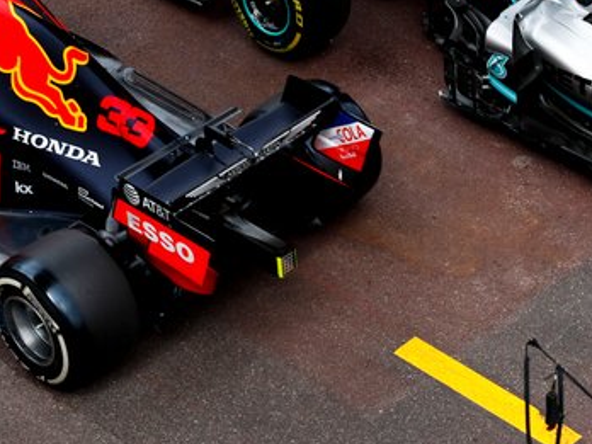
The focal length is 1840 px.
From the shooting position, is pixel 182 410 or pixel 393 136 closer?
pixel 182 410

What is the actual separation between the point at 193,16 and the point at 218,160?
10.3ft

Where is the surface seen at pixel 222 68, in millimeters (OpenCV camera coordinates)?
(-528, -1094, 13185)

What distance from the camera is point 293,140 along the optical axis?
36.0 ft

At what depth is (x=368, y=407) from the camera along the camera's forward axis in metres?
10.5

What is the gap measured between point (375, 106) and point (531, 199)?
1.48 metres

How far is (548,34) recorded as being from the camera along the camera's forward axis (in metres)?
11.9

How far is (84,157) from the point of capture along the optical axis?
11.1 m

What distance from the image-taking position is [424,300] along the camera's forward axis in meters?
11.2

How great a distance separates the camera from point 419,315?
11.1 m

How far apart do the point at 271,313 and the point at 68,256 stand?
4.67ft

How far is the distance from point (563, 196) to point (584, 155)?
0.30m

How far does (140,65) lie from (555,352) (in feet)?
13.5

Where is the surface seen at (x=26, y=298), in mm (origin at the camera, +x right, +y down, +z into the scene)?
(-1499, 425, 10384)

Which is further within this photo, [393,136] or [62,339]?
[393,136]

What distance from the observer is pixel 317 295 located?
11265mm

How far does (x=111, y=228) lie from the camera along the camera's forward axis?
10.8m

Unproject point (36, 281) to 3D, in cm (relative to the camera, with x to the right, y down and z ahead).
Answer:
(-142, 33, 1024)

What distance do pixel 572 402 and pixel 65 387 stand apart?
2.89 m

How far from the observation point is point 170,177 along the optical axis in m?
10.6
